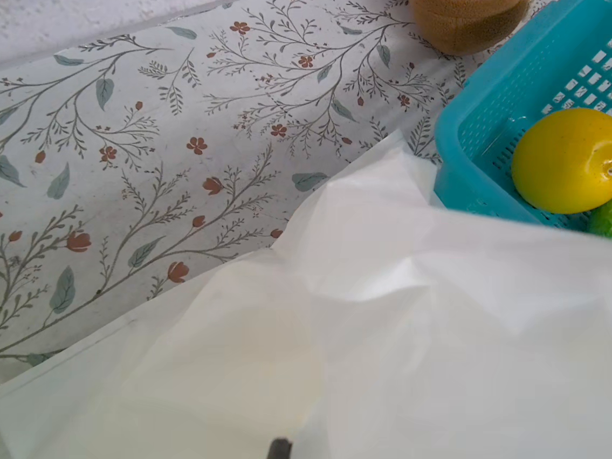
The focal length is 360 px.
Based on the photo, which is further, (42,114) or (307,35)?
(307,35)

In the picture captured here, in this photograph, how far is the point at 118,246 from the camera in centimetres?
26.1

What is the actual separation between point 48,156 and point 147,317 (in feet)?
0.486

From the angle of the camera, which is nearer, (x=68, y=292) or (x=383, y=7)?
(x=68, y=292)

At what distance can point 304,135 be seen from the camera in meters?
0.328

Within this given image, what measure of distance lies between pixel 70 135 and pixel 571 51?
447 mm

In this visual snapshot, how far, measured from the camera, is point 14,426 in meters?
0.205

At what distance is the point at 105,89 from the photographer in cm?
31.5

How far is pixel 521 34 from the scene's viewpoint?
278 mm

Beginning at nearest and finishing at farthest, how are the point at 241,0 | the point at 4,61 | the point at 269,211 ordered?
the point at 269,211, the point at 4,61, the point at 241,0

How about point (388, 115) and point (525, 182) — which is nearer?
point (525, 182)

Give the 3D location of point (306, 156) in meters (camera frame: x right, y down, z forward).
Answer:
(-0.001, -0.058, 0.318)

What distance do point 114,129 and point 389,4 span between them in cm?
32.6

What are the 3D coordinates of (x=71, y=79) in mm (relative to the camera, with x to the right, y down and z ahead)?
(-201, -119, 315)

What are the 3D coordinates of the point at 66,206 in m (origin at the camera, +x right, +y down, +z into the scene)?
(-0.178, -0.015, 0.267)

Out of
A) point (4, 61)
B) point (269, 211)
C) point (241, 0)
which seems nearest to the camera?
point (269, 211)

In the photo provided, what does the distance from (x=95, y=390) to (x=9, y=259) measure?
108 mm

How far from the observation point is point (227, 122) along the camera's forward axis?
0.321m

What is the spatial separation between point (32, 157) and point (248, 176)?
164mm

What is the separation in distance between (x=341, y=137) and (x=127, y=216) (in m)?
0.189

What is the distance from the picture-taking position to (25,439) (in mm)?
202

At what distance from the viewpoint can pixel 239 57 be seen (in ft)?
1.163

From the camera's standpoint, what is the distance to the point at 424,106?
0.371 m
